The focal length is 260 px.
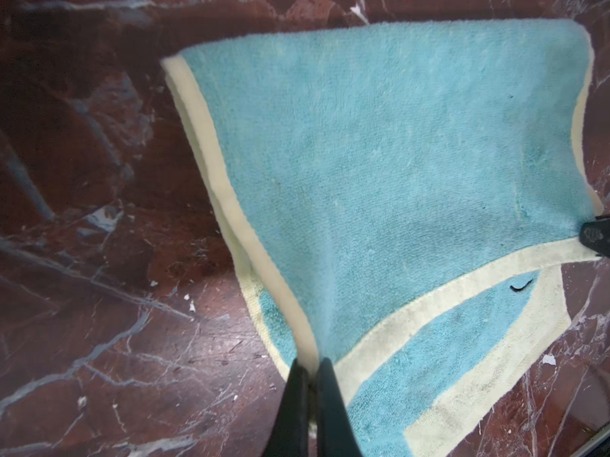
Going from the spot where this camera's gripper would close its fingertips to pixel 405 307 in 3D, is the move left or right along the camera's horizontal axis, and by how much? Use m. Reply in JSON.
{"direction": "right", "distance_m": 0.060}

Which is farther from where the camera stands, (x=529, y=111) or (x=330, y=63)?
(x=529, y=111)

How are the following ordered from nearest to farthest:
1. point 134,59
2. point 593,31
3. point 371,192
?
point 134,59 → point 371,192 → point 593,31

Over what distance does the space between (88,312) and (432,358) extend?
20.8 cm

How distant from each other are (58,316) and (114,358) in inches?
1.13

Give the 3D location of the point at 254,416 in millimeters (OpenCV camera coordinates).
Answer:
(-29, 102, 151)

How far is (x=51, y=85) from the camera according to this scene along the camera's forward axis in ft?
0.330

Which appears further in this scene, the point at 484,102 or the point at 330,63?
the point at 484,102

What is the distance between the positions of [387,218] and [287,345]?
3.42 inches

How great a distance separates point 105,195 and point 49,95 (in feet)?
0.124

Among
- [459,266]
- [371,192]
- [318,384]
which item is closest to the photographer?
[318,384]

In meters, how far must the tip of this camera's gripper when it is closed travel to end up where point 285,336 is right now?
0.051

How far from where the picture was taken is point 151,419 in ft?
0.435

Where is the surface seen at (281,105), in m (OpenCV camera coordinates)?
(-0.011, -0.053, 0.120)

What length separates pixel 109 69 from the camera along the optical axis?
10.5 centimetres

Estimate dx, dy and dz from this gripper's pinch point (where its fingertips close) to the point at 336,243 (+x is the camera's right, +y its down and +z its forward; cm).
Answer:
(1.4, -4.3, 4.2)

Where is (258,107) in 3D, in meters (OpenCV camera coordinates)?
(-0.021, -0.052, 0.118)

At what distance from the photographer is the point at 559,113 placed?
0.560 feet

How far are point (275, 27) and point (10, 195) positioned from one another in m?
0.125

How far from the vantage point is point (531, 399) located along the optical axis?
25.1 centimetres

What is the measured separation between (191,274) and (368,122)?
0.113 metres

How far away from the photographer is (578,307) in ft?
0.835

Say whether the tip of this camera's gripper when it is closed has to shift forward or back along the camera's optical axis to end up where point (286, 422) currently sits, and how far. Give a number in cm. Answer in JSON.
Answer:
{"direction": "back", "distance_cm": 2.9}

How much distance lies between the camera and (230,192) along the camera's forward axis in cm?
11.5

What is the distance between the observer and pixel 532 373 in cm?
24.4

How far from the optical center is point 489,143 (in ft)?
0.525
